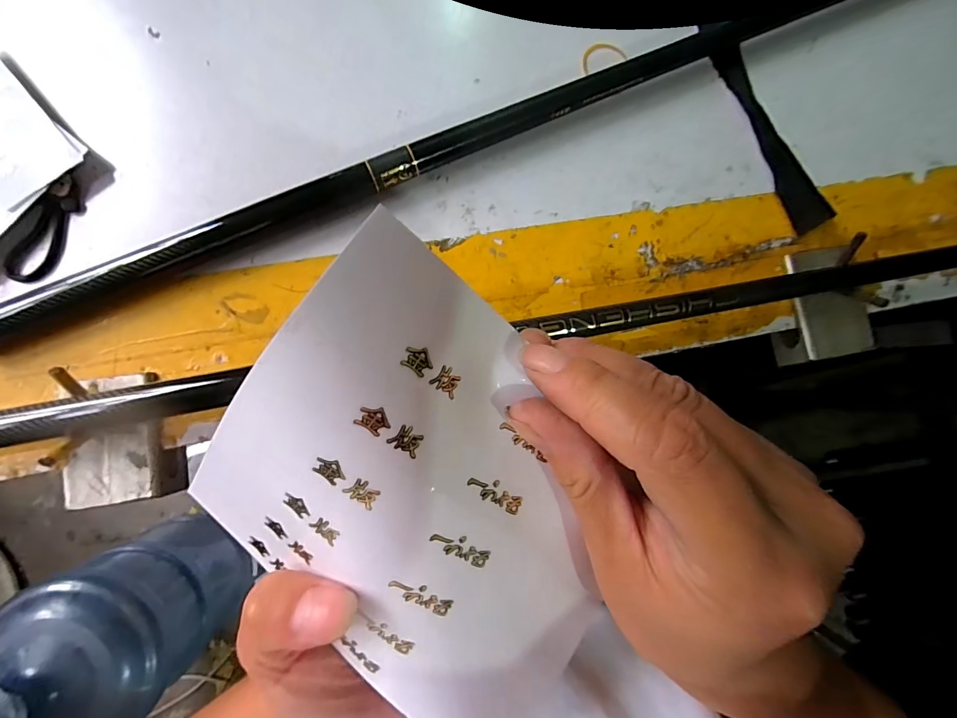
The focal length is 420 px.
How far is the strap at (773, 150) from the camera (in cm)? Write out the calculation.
Edges: (715, 52), (817, 227)
True size ≈ 16.0 cm
Apparent size = √((817 − 715)² + (227 − 52)²) = 203 px
Depth = focal length × true size ÷ apparent size = 420 × 16.0 ÷ 203 = 33.1 cm
